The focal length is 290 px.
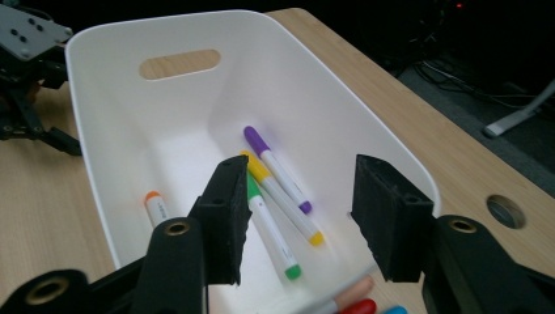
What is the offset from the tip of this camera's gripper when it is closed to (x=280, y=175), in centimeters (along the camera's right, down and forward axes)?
(-0.5, 1.4, 20.1)

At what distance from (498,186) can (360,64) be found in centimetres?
28.9

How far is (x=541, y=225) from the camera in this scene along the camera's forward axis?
350 millimetres

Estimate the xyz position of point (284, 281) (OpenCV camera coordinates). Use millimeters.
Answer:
(7, 116, 264)

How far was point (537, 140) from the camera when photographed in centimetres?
148.6

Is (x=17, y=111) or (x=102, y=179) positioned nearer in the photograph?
(x=102, y=179)

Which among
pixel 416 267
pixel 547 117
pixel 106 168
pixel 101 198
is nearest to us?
pixel 416 267

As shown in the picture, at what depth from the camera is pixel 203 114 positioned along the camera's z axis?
34.6cm

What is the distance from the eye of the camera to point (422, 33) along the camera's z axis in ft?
5.388

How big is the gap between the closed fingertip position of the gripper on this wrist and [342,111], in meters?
0.139

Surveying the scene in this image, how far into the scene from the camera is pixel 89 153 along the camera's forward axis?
0.512 feet

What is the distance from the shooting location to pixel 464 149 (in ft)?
1.367

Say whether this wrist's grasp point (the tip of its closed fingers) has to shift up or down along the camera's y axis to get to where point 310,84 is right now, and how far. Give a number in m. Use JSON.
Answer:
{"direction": "up", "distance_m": 0.073}

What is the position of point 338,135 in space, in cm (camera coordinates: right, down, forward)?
(5.4, -1.9, 25.3)

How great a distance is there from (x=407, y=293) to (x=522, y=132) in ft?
5.688

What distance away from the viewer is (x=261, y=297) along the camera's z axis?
0.831 feet

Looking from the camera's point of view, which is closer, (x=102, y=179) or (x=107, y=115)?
(x=102, y=179)

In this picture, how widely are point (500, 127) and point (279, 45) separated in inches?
64.93

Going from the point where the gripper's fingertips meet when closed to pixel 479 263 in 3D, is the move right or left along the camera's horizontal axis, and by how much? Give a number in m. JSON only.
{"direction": "right", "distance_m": 0.030}

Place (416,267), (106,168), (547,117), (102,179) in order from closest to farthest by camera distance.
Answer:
(416,267), (102,179), (106,168), (547,117)

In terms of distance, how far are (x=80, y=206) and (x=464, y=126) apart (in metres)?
1.691

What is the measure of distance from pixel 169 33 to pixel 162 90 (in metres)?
0.062

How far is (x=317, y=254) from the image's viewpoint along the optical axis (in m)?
0.282

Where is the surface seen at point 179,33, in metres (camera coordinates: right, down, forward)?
(-0.090, -0.115, 0.263)

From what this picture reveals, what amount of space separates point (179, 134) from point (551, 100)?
6.995 feet

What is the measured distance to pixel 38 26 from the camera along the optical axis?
10.04 inches

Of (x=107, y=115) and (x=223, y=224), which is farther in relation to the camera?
(x=107, y=115)
